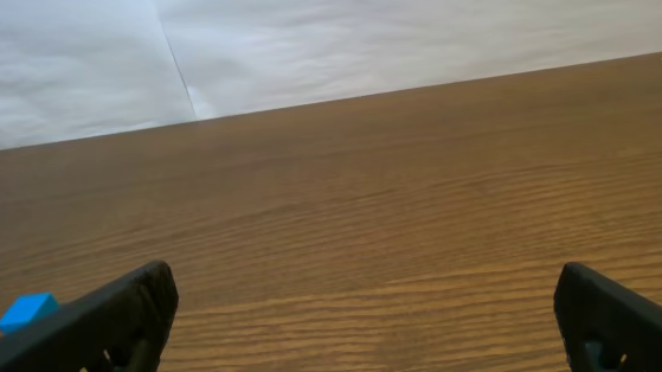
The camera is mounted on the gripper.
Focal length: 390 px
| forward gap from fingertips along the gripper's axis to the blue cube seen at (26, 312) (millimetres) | 132 |
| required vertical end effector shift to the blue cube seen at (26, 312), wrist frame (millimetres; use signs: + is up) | -172 |
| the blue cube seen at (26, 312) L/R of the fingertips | left |
